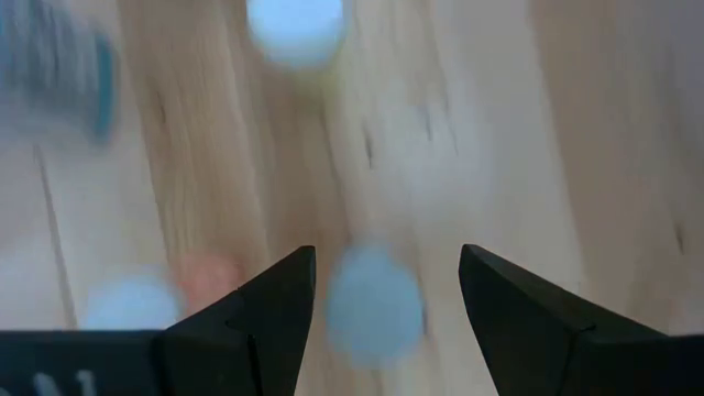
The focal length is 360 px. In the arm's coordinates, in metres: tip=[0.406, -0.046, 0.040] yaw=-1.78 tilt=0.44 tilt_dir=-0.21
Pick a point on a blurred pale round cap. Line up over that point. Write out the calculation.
Blurred pale round cap: at (374, 303)
Spot straight below the gripper: (389, 262)
Offset right in the picture ≈ -0.005 m
Offset up in the picture ≈ -0.011 m
Picture right, in the arm's axes = (cos(yaw), sin(yaw)) = (cos(-1.78), sin(-1.78)) = (-0.208, -0.978)
Picture up, in the arm's axes = (-sin(yaw), cos(yaw)) = (0.978, -0.208)
Move = offset right × picture right + offset up × picture up = -0.005 × (-0.208, -0.978) + (-0.011) × (0.978, -0.208) = (-0.010, 0.007) m
Target = tip + move = (0.406, -0.046) + (-0.010, 0.007) = (0.396, -0.039) m
Length of the move = √((-0.010)² + 0.007²) = 0.012 m
Already lined up (within 0.02 m)? 0.012 < 0.02, so yes
